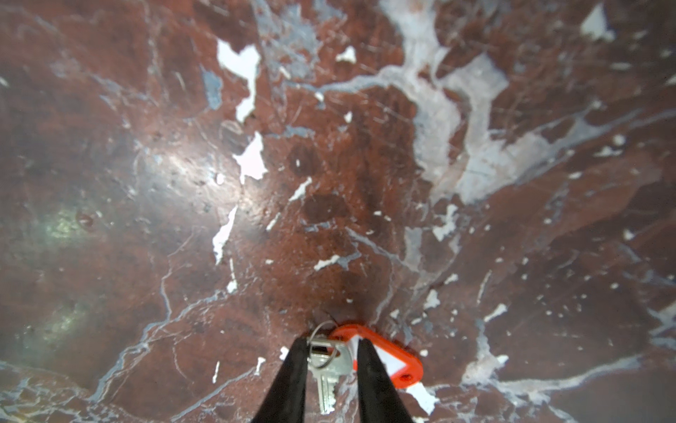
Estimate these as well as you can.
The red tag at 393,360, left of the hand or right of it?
The answer is right.
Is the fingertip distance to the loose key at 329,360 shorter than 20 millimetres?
yes
